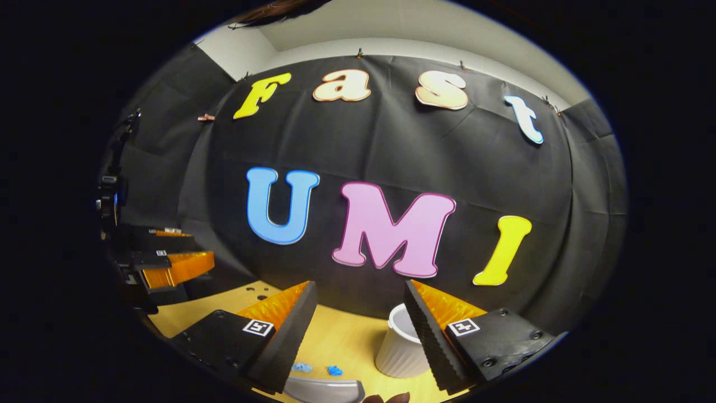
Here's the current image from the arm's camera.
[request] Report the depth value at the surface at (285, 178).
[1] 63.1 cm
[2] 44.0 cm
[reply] [1] 63.1 cm
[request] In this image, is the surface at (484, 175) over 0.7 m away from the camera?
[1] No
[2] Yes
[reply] [1] No
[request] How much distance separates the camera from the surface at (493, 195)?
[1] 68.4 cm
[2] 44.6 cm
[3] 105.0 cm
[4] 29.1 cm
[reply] [2] 44.6 cm
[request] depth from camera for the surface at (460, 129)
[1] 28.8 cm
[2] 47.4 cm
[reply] [2] 47.4 cm
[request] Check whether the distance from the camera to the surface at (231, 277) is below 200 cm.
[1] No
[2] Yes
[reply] [2] Yes
